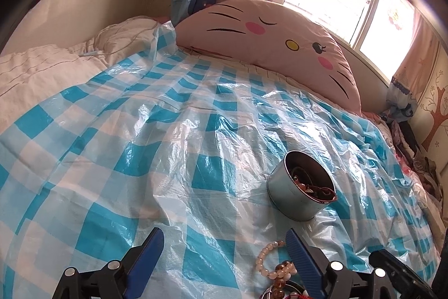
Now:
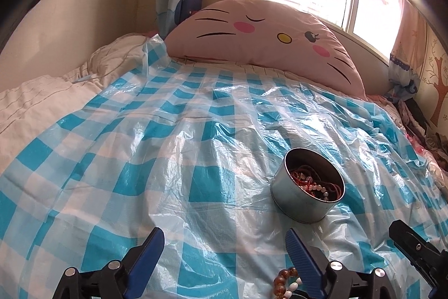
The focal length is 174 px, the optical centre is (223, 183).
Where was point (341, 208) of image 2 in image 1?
[329, 211]
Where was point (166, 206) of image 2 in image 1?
[170, 189]
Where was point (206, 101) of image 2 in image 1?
[210, 94]
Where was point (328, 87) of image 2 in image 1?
[326, 98]
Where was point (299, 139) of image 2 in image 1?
[296, 143]
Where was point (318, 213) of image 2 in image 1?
[310, 212]
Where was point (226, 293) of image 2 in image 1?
[226, 278]
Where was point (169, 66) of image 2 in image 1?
[175, 54]
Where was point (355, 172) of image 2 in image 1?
[344, 180]
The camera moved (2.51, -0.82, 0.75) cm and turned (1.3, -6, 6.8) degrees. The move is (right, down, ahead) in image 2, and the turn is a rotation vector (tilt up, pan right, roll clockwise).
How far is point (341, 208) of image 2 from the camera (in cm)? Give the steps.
Match in image 1: (329, 211)
Lens distortion: too large to triangulate
Depth ~ 22.2 cm
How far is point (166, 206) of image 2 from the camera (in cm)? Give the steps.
Match in image 1: (170, 189)
Lens distortion: small
Corrected for the turn = (170, 189) rotated by (-1.3, 6, -6.8) degrees = (191, 198)
Parallax in x = 191 - 166 = 25 px
Pixels from centre = 191 - 223 = -32 px
Depth = (focal length * move right - pixels from centre * move ahead) / parallax = (174 * 2.51 - (-32) * 0.75) / 25 = (436.74 - (-24)) / 25 = 460.74 / 25 = 18.4 cm
